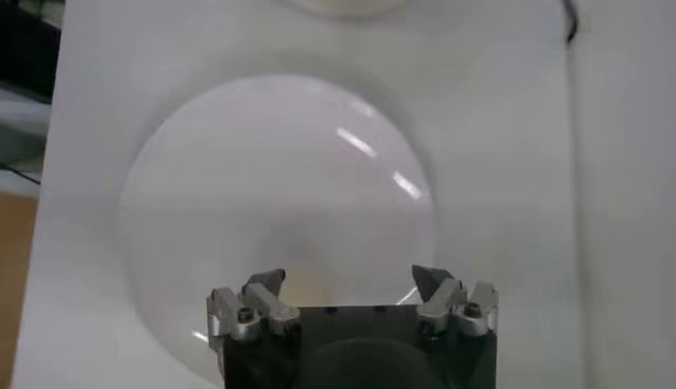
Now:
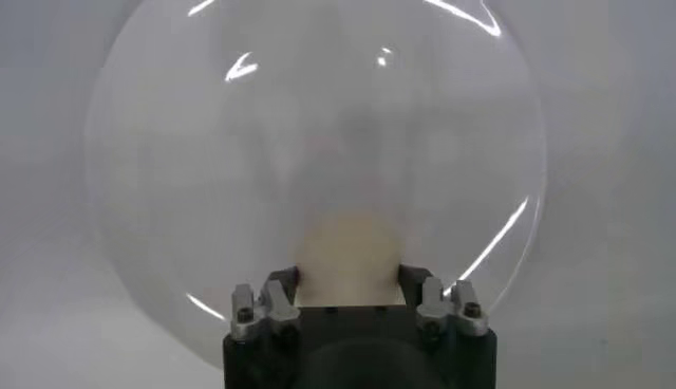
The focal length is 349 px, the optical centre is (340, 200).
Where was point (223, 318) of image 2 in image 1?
[195, 334]
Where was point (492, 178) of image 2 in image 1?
[400, 260]
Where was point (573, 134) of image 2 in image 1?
[462, 237]
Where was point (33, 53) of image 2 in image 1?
[92, 122]
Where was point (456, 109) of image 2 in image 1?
[383, 209]
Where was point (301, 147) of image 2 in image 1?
[272, 219]
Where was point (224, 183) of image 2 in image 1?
[213, 236]
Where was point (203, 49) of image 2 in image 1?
[215, 142]
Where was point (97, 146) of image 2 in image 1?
[129, 199]
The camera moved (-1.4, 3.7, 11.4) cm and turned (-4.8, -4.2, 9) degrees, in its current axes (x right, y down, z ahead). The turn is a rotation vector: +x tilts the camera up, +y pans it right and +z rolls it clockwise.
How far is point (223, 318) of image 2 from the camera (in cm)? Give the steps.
In image 1: (195, 334)
Lens distortion: small
Without the rotation = (195, 334) rotated by (4.8, 4.2, -9) degrees = (247, 316)
Disparity in x = 247 - 223 = 24 px
Pixels from centre = 247 - 340 = -93 px
Depth = (focal length · move right - pixels from centre · move ahead) / disparity = (349 · (-1.4) - (-93) · 11.4) / 24 = (-488.6 - (-1060.2)) / 24 = 571.6 / 24 = 23.8 cm
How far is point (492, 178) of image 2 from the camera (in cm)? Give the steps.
In image 1: (400, 260)
Lens distortion: small
Without the rotation = (400, 260) rotated by (4.8, 4.2, -9) degrees = (432, 219)
Disparity in x = 432 - 492 = -60 px
Pixels from centre = 432 - 340 = 92 px
Depth = (focal length · move right - pixels from centre · move ahead) / disparity = (349 · (-1.4) - 92 · 11.4) / (-60) = (-488.6 - 1048.8) / (-60) = -1537.4 / (-60) = 25.6 cm
